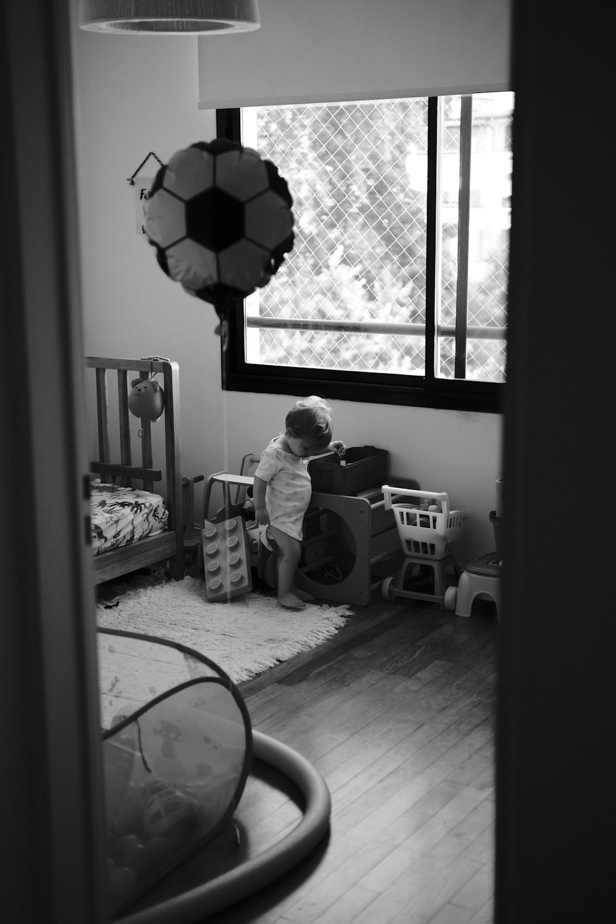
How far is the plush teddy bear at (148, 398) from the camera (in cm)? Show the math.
Endpoints: (147, 378), (147, 421)
Actual size: about 15.8 cm
Size in the image = 421 - 378 = 43 px
Focal length: about 1000 px
Depth = focal length * actual size / size in the image = 1000 * 15.8 / 43 = 367.4 cm
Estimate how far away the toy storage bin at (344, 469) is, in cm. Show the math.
Endpoints: (311, 480), (389, 462)
Actual size: about 30.0 cm
Size in the image = sqrt((389 - 311)^2 + (480 - 462)^2) = 80 px
Depth = focal length * actual size / size in the image = 1000 * 30.0 / 80 = 375.0 cm
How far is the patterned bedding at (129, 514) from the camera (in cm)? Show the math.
Endpoints: (90, 517), (168, 517)
Actual size: about 28.1 cm
Size in the image = 168 - 90 = 78 px
Depth = focal length * actual size / size in the image = 1000 * 28.1 / 78 = 360.3 cm
